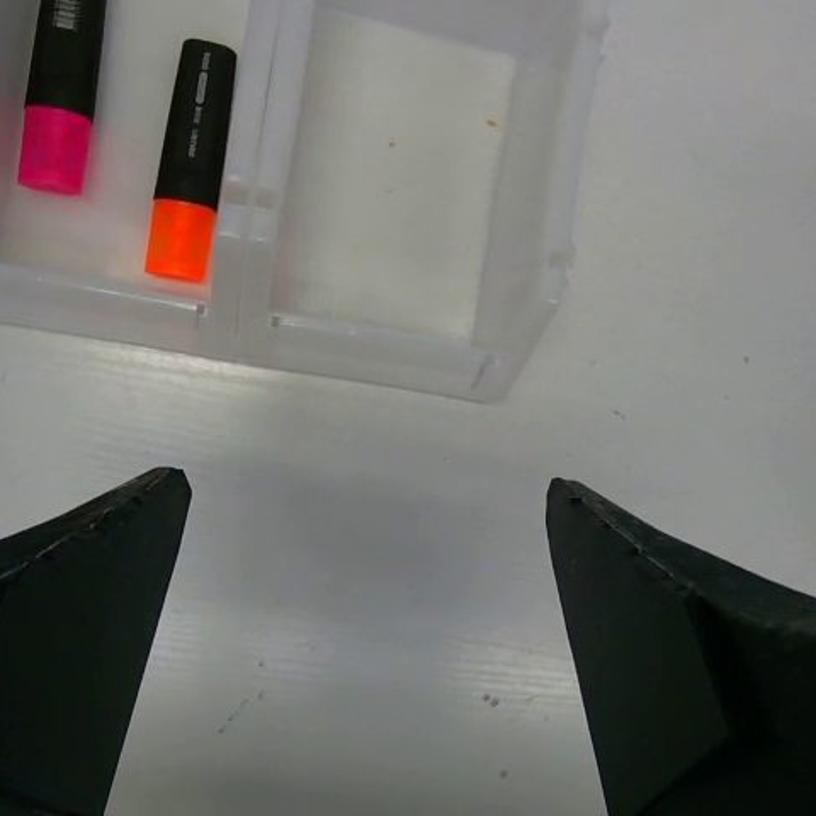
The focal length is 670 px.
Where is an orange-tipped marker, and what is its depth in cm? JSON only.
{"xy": [194, 145], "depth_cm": 28.7}
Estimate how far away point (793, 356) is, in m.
0.356
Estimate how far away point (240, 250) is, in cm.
23.8
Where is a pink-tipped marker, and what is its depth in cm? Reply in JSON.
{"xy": [62, 89], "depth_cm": 27.7}
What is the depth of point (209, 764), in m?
0.318
